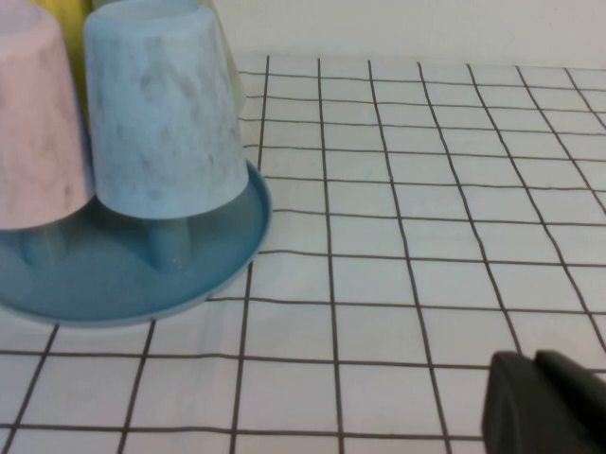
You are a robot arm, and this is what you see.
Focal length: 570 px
Query: Depth-wise, which is further back, point [208, 156] or the light blue peg at [170, 241]?
Result: The light blue peg at [170, 241].
Query: Between point [411, 117] and the light blue peg at [170, 241], how far is it? Write numbers in words.
Result: Twenty-five centimetres.
Query: Do you think point [375, 275] or point [372, 129] is closer to the camera?
Result: Point [375, 275].
Query: How far would I have to move to get from point [484, 52] to point [208, 156] in a straight line? Write numbers in words.
Result: Thirty-nine centimetres.
